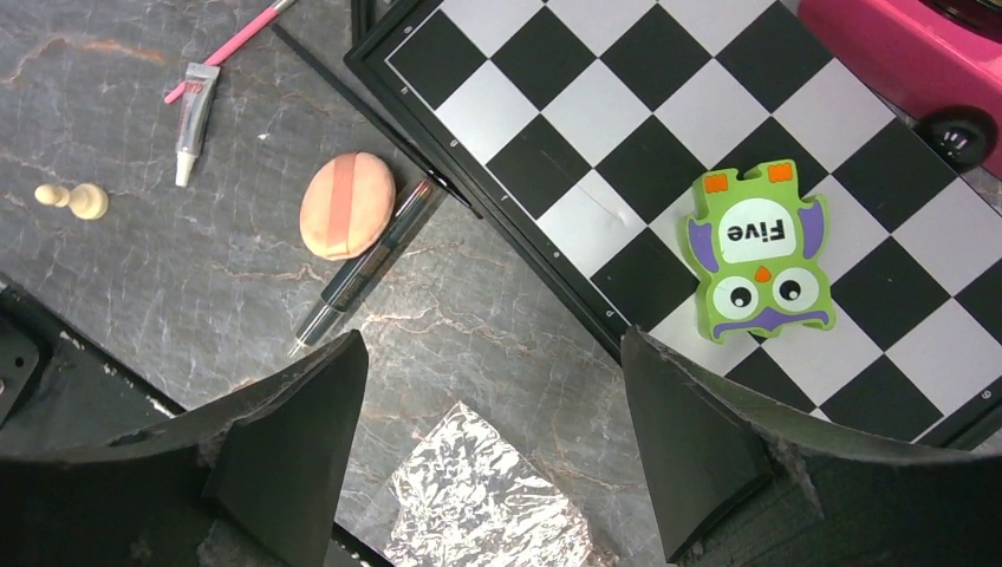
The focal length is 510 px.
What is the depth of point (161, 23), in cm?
30.1
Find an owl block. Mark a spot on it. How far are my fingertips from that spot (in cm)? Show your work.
Where the fingertips would meet: pixel (493, 342), depth ≈ 15.0 cm
Owl block: pixel (753, 235), depth ≈ 20.3 cm
Forward = object depth - fingertip depth = 20.3 - 15.0 = 5.3 cm
Right of the fingertips ≈ 10.3 cm
Down from the fingertips ≈ -3.7 cm
Total distance = √(forward² + right² + down²) = √(5.3² + 10.3² + (-3.7)²) = 12.2 cm
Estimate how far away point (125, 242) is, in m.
0.304
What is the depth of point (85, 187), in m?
0.300
